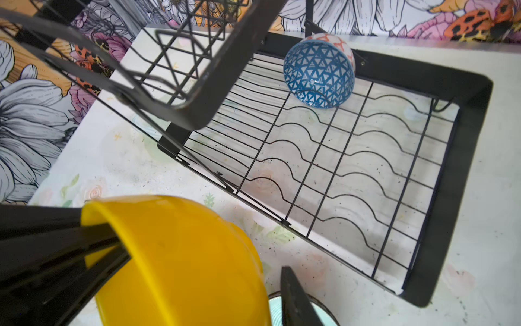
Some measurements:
Is the blue patterned bowl near x=319, y=61's width under 5.1cm?
Options: Yes | No
No
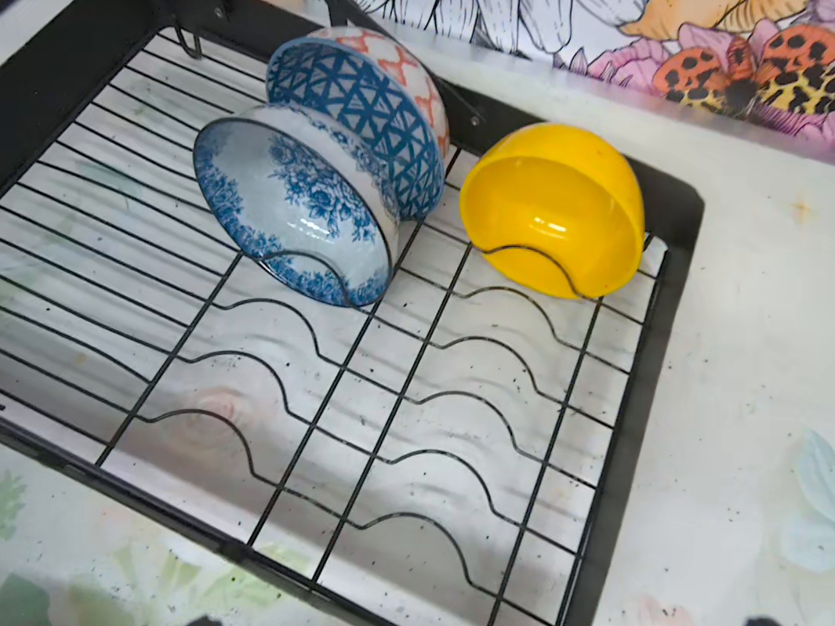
Is the yellow bowl near x=550, y=195's width under 30cm?
Options: Yes | No
Yes
